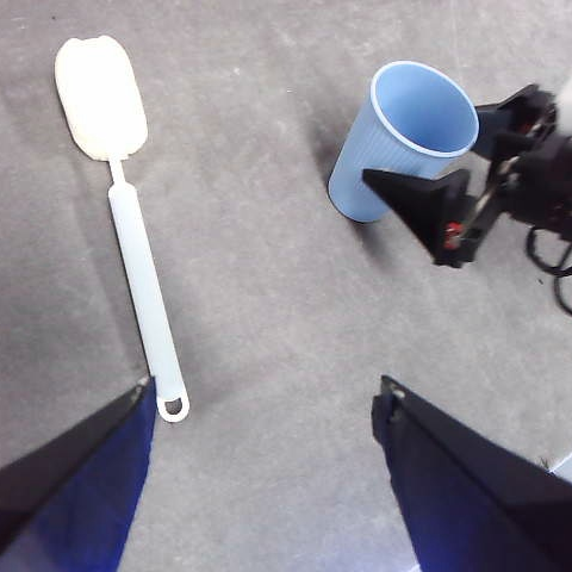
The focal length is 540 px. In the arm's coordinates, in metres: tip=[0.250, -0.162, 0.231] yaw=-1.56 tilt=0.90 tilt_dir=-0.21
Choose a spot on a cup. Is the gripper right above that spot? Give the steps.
Cup: pixel (416, 124)
Going straight down, the gripper lands at: (166, 512)
Error right in the image ≈ 0.161 m
Error up in the image ≈ 0.278 m
Image right, in the arm's axes = (cos(yaw), sin(yaw)) = (cos(-1.56), sin(-1.56)) = (0.011, -1.000)
Image up, in the arm's axes = (-sin(yaw), cos(yaw)) = (1.000, 0.011)
Move = error right * image right + error up * image up = 0.161 * (0.011, -1.000) + 0.278 * (1.000, 0.011) = (0.280, -0.158) m
New position = tip + move = (0.250, -0.162) + (0.280, -0.158) = (0.530, -0.320) m
Distance to move = sqrt(0.280^2 + (-0.158)^2) = 0.322 m
Lined up (within 0.02 m)? 0.322 >= 0.02, so no
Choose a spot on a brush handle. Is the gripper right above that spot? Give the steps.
Brush handle: pixel (122, 196)
Going straight down, the gripper lands at: (166, 512)
Error right in the image ≈ -0.052 m
Error up in the image ≈ 0.200 m
Image right, in the arm's axes = (cos(yaw), sin(yaw)) = (cos(-1.56), sin(-1.56)) = (0.011, -1.000)
Image up, in the arm's axes = (-sin(yaw), cos(yaw)) = (1.000, 0.011)
Move = error right * image right + error up * image up = -0.052 * (0.011, -1.000) + 0.200 * (1.000, 0.011) = (0.199, 0.054) m
New position = tip + move = (0.250, -0.162) + (0.199, 0.054) = (0.449, -0.108) m
Distance to move = sqrt(0.199^2 + 0.054^2) = 0.206 m
Lined up (within 0.02 m)? 0.206 >= 0.02, so no
